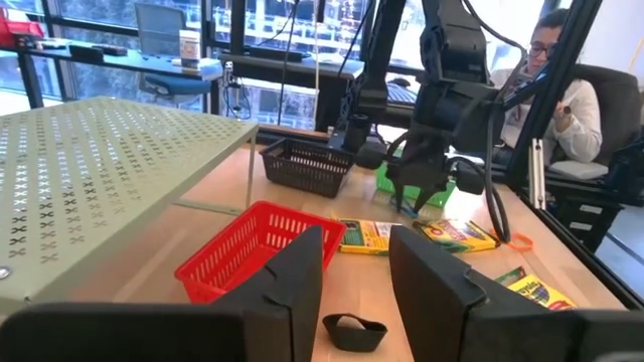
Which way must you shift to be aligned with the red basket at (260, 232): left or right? Left.
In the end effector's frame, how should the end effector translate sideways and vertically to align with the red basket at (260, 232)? 0.090 m to the left, 0.135 m down.
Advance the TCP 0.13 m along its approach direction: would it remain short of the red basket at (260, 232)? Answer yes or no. Yes.
